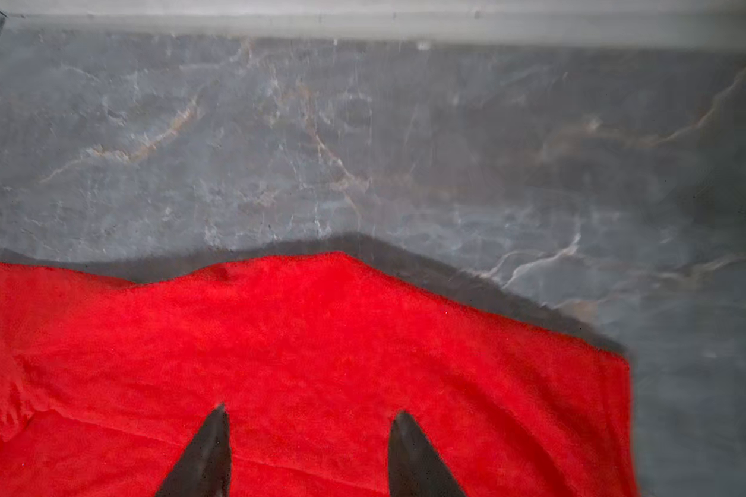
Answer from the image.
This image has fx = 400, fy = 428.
The axial distance from the jaws to the red t-shirt at (258, 368) is 4.6 inches.
In this image, the red t-shirt at (258, 368) sits on the gripper's left.
